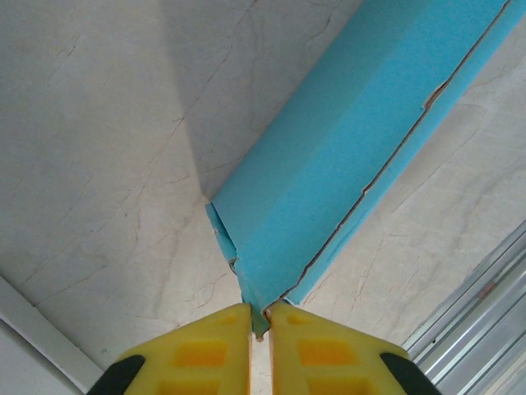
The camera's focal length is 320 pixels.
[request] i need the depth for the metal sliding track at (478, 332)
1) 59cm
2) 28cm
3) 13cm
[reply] 2
